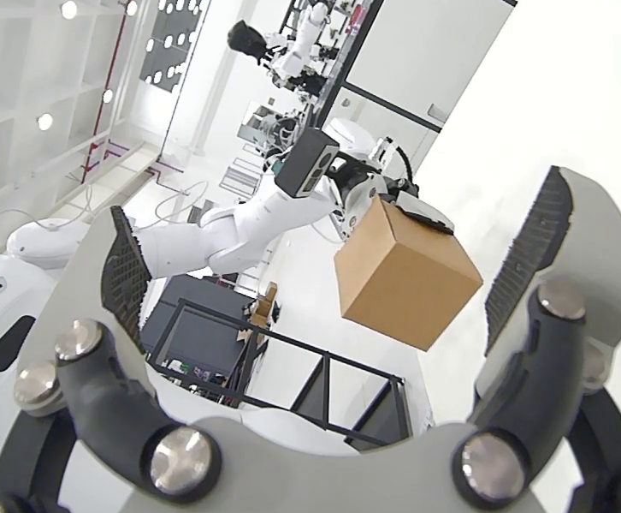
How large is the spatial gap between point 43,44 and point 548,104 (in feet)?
17.835

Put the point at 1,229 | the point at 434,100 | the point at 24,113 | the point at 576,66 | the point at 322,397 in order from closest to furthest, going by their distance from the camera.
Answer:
the point at 576,66 < the point at 434,100 < the point at 322,397 < the point at 24,113 < the point at 1,229

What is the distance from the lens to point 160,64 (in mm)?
5749

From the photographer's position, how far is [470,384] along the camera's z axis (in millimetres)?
482

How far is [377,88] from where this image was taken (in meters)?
1.004

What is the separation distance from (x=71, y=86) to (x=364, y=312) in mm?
5787

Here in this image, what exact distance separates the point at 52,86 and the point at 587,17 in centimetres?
572.2

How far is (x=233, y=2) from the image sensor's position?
5.423m

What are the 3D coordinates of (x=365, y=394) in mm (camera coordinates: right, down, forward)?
(289, 731, 2339)

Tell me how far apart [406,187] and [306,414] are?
1.501 metres

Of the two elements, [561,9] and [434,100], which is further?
[434,100]

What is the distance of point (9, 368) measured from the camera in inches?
16.38

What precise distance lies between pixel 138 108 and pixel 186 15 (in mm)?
1530

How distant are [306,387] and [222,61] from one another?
5.291 metres

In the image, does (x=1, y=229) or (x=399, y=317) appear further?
(x=1, y=229)

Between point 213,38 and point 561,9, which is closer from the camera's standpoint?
point 561,9

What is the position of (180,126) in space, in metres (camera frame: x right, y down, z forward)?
(-1.969, -1.926, 6.078)

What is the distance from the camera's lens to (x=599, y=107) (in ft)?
1.329

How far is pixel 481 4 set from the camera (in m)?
0.893

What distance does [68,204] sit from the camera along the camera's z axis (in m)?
6.135

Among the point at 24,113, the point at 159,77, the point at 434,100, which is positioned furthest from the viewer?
the point at 159,77

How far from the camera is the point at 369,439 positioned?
178.3 centimetres

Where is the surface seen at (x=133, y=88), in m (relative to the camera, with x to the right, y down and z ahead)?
(-2.634, -2.431, 5.892)
